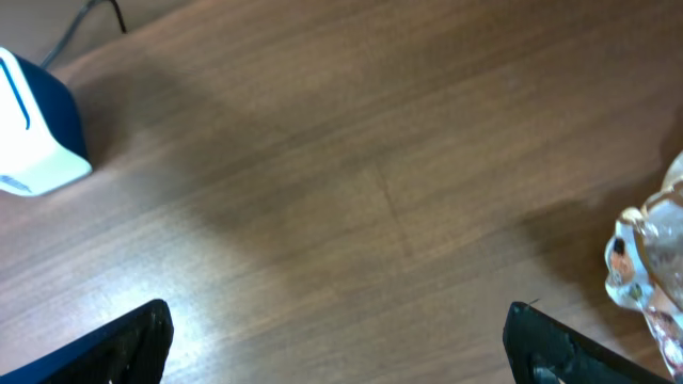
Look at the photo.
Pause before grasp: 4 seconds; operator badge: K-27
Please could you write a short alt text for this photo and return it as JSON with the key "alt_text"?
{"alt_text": "Two black gripper fingertips above a brown wood-grained surface, with a white and blue object at the upper left and a shiny crinkled item at the right edge"}
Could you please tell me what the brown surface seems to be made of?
Wood, or a wood-look laminate
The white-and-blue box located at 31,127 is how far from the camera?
12.7 in
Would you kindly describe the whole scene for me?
The photo looks down on a brown, wood-grained surface that is mostly empty. A white and dark blue object sits at the upper left with a dark cable behind it, and a shiny, crinkled, transparent item is partly in view at the right edge. Two black gripper fingertips reach in from the bottom of the frame.
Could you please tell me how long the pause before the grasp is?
The pause before the grasp is 4 seconds.
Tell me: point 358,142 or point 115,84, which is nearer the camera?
point 358,142
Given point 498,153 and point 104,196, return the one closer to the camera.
point 498,153
